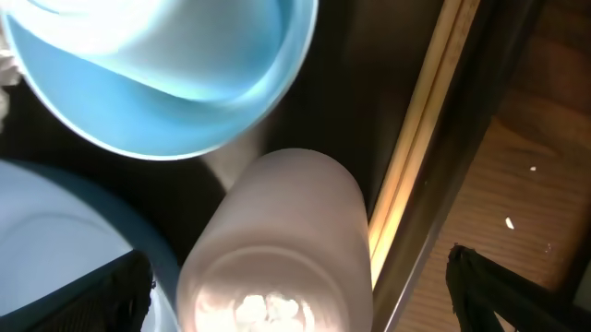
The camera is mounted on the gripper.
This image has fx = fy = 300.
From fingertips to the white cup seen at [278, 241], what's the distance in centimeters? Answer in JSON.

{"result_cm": 2.1}

